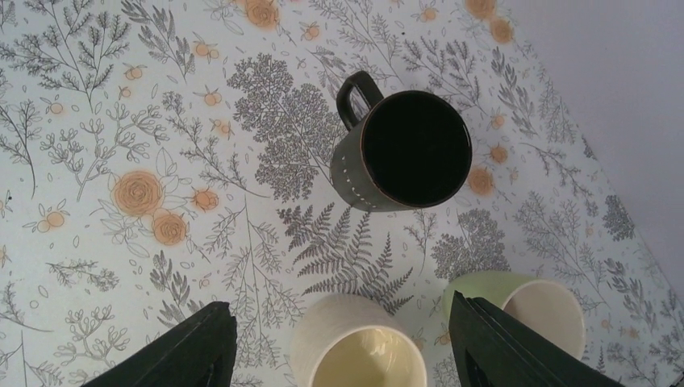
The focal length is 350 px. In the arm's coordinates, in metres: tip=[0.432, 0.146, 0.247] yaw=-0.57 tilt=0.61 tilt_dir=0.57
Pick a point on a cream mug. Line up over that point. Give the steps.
Cream mug: at (352, 350)
Going straight down, the gripper lands at: (284, 258)
Offset right in the image ≈ 0.065 m
Offset up in the image ≈ -0.089 m
Image right, in the arm's axes = (cos(yaw), sin(yaw)) = (cos(-0.57), sin(-0.57)) = (0.842, -0.540)
Image up, in the arm's axes = (-sin(yaw), cos(yaw)) = (0.540, 0.842)
Move = offset right · image right + offset up · image up = 0.065 · (0.842, -0.540) + (-0.089) · (0.540, 0.842) = (0.007, -0.110) m
New position = tip + move = (0.432, 0.146) + (0.007, -0.110) = (0.439, 0.036) m
Length of the move = √(0.007² + (-0.110)²) = 0.110 m
Lined up to begin with (within 0.02 m)? 0.110 ≥ 0.02, so no
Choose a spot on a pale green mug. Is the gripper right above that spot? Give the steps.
Pale green mug: at (535, 298)
Going straight down, the gripper lands at: (284, 258)
Offset right in the image ≈ 0.207 m
Offset up in the image ≈ -0.035 m
Image right, in the arm's axes = (cos(yaw), sin(yaw)) = (cos(-0.57), sin(-0.57)) = (0.842, -0.540)
Image up, in the arm's axes = (-sin(yaw), cos(yaw)) = (0.540, 0.842)
Move = offset right · image right + offset up · image up = 0.207 · (0.842, -0.540) + (-0.035) · (0.540, 0.842) = (0.155, -0.141) m
New position = tip + move = (0.432, 0.146) + (0.155, -0.141) = (0.587, 0.005) m
Length of the move = √(0.155² + (-0.141)²) = 0.210 m
Lined up (within 0.02 m)? 0.210 ≥ 0.02, so no
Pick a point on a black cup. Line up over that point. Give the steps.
Black cup: at (402, 156)
Going straight down, the gripper lands at: (284, 258)
Offset right in the image ≈ 0.103 m
Offset up in the image ≈ 0.092 m
Image right, in the arm's axes = (cos(yaw), sin(yaw)) = (cos(-0.57), sin(-0.57)) = (0.842, -0.540)
Image up, in the arm's axes = (-sin(yaw), cos(yaw)) = (0.540, 0.842)
Move = offset right · image right + offset up · image up = 0.103 · (0.842, -0.540) + 0.092 · (0.540, 0.842) = (0.136, 0.022) m
New position = tip + move = (0.432, 0.146) + (0.136, 0.022) = (0.568, 0.168) m
Length of the move = √(0.136² + 0.022²) = 0.138 m
Lined up to begin with (within 0.02 m)? 0.138 ≥ 0.02, so no
